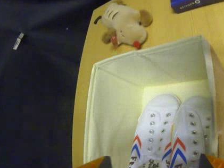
does the storage box at (109, 105) sit further than 15 cm away from the lens
Return a boolean.

true

does the camera sit more than 40 cm from the spot at (200, 42)
Return a boolean.

false

How far back from the lens is the spot at (35, 121) in cm?

91.3 cm

